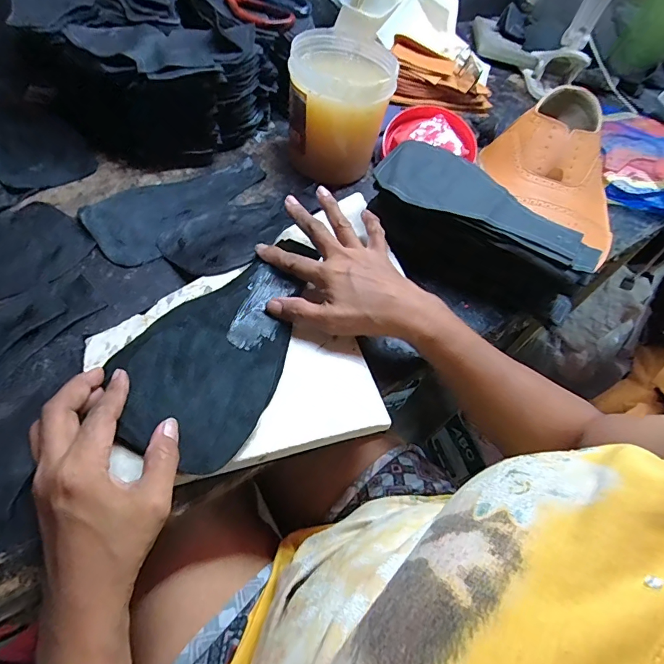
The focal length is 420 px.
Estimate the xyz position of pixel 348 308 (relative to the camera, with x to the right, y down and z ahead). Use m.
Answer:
(0.014, -0.020, 0.349)

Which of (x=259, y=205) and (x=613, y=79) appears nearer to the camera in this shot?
(x=259, y=205)

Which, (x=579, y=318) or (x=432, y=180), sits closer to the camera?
(x=432, y=180)

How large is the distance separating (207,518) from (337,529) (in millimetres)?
114

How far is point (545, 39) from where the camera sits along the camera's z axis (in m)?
0.850

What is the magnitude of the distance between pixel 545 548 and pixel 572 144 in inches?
21.90

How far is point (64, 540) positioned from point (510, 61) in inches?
38.96

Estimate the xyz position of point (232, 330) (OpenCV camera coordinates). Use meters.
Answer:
(-0.083, -0.001, 0.346)

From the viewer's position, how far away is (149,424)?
0.295m

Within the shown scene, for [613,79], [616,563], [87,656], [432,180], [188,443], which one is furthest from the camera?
[613,79]

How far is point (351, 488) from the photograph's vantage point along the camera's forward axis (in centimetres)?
38.2

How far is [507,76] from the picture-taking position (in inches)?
31.86

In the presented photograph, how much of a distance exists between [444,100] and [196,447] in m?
0.635

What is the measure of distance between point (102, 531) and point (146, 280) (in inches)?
9.46

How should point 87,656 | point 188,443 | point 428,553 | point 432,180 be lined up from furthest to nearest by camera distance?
point 432,180
point 188,443
point 87,656
point 428,553

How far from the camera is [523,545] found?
171 millimetres

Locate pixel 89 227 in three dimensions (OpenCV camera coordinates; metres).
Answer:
(-0.246, -0.106, 0.423)

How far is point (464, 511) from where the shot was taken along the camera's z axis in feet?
0.675

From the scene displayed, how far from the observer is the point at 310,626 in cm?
23.4

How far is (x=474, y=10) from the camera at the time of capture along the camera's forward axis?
88.2 cm

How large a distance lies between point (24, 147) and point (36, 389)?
31.3 cm

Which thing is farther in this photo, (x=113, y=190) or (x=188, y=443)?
(x=113, y=190)

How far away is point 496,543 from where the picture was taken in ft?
0.577
